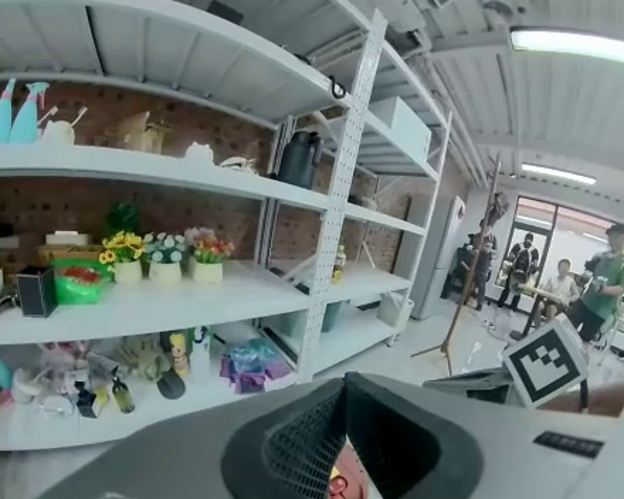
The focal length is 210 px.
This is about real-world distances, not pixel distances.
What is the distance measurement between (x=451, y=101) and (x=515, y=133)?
5.144ft

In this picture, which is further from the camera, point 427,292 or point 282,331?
point 427,292

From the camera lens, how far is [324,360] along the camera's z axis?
3.676 ft

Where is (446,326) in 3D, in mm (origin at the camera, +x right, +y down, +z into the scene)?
(1630, 930, 2198)

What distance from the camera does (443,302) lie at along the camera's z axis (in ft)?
10.29

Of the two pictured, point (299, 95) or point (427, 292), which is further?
point (427, 292)

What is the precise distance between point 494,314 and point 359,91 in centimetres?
417.2

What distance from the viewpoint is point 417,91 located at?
1.05 meters

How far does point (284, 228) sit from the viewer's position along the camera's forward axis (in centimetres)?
153.0

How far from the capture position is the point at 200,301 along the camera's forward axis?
69.4 centimetres

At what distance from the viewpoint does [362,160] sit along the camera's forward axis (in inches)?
62.62

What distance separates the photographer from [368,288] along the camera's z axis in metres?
1.21

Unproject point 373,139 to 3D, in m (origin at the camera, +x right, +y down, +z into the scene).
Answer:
(0.328, -0.622, 1.112)

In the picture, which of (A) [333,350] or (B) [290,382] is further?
(A) [333,350]

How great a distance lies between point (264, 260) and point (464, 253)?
4.64m

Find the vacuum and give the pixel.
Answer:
(343, 488)

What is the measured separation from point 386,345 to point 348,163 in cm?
153.3

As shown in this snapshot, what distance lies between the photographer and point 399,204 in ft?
7.80
